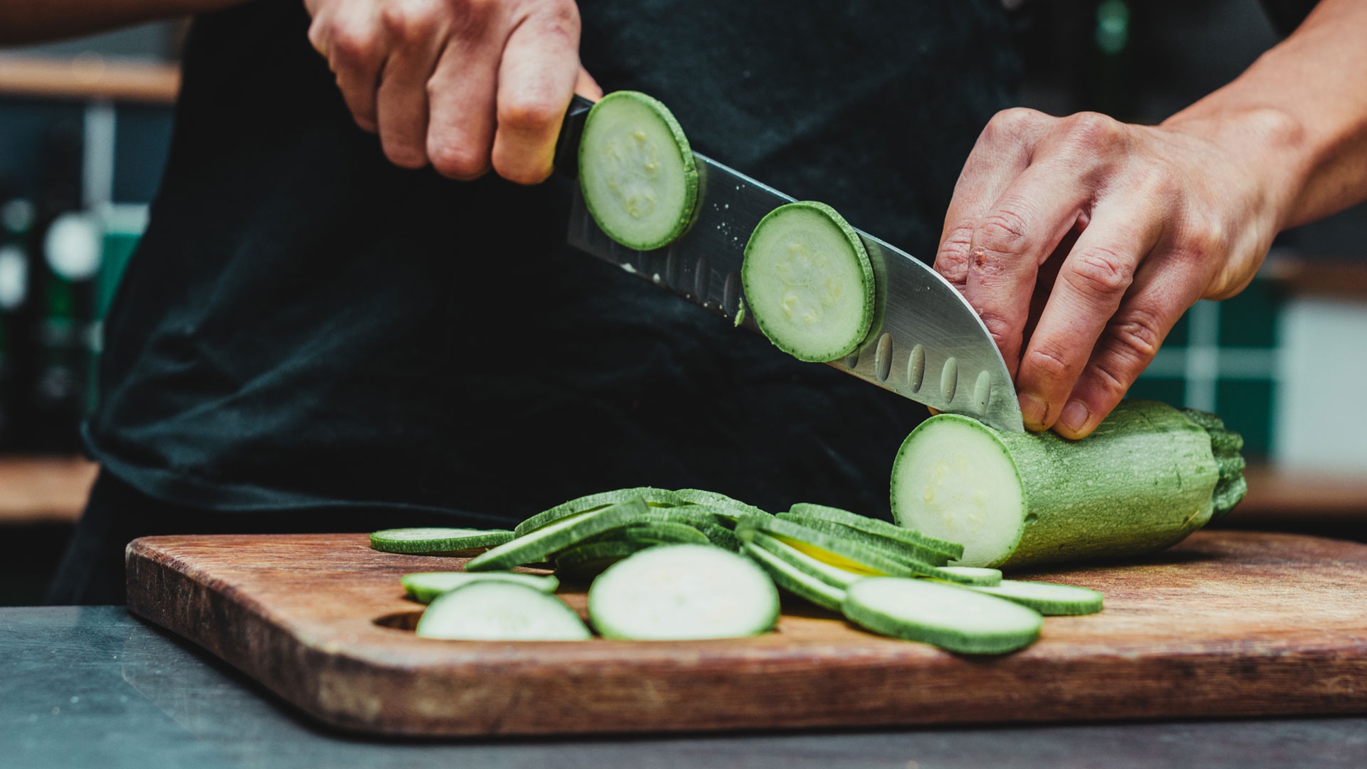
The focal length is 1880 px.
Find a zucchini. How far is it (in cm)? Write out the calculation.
Location: (1059, 486)
Edges: (891, 494), (1241, 478)
Size in pixels = sqrt((1241 - 891)^2 + (494 - 478)^2) = 350 px
Real size ≈ 12.1 cm
Depth = focal length * real size / size in pixels = 1880 * 12.1 / 350 = 65.0 cm
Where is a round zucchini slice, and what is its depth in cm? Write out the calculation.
Location: (808, 282)
Edges: (786, 206), (833, 359)
Size in pixels = sqrt((833 - 786)^2 + (359 - 206)^2) = 160 px
Real size ≈ 5.4 cm
Depth = focal length * real size / size in pixels = 1880 * 5.4 / 160 = 63.5 cm
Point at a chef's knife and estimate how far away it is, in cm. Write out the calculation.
Location: (904, 317)
Edges: (555, 158), (1015, 391)
Size in pixels = sqrt((1015 - 555)^2 + (391 - 158)^2) = 516 px
Real size ≈ 17.5 cm
Depth = focal length * real size / size in pixels = 1880 * 17.5 / 516 = 63.8 cm
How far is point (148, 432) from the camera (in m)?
0.688
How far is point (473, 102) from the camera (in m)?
0.642
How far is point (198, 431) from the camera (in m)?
0.680
